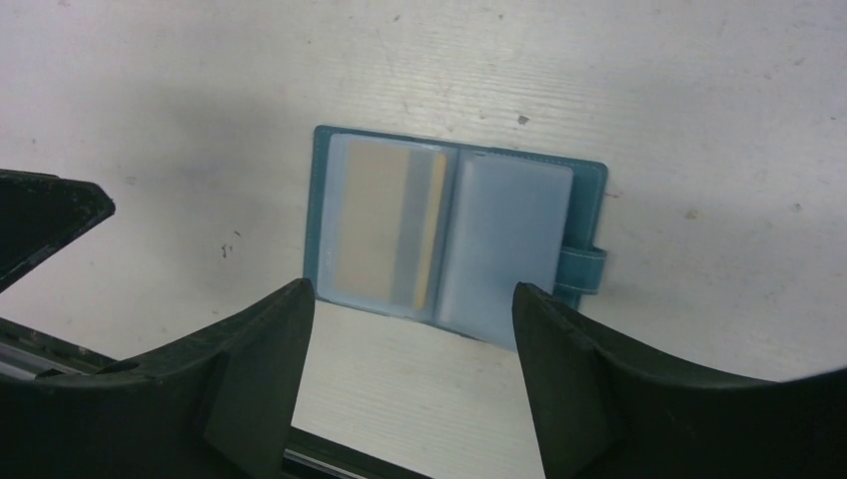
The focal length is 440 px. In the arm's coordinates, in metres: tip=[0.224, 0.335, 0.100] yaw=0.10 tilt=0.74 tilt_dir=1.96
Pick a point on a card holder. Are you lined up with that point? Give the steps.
Card holder: pixel (459, 231)
Spot straight below the gripper: (454, 247)
Offset right in the picture ≈ 0.003 m
Offset up in the picture ≈ 0.009 m
Picture right, in the arm's axes = (cos(yaw), sin(yaw)) = (cos(0.10), sin(0.10)) = (0.995, 0.100)
Picture up, in the arm's axes = (-sin(yaw), cos(yaw)) = (-0.100, 0.995)
Move = offset right × picture right + offset up × picture up = 0.003 × (0.995, 0.100) + 0.009 × (-0.100, 0.995) = (0.002, 0.009) m
Goal = tip + move = (0.224, 0.335) + (0.002, 0.009) = (0.226, 0.344) m
Length of the move = √(0.002² + 0.009²) = 0.009 m
Lined up (within 0.02 m)? 0.009 < 0.02, so yes
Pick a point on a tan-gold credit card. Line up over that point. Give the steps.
Tan-gold credit card: pixel (385, 225)
Spot straight below the gripper: (454, 247)
Offset right in the picture ≈ -0.038 m
Offset up in the picture ≈ 0.011 m
Picture right, in the arm's axes = (cos(yaw), sin(yaw)) = (cos(0.10), sin(0.10)) = (0.995, 0.100)
Picture up, in the arm's axes = (-sin(yaw), cos(yaw)) = (-0.100, 0.995)
Move = offset right × picture right + offset up × picture up = -0.038 × (0.995, 0.100) + 0.011 × (-0.100, 0.995) = (-0.039, 0.007) m
Goal = tip + move = (0.224, 0.335) + (-0.039, 0.007) = (0.185, 0.342) m
Length of the move = √((-0.039)² + 0.007²) = 0.040 m
Lined up already (within 0.02 m)? 0.040 ≥ 0.02, so no
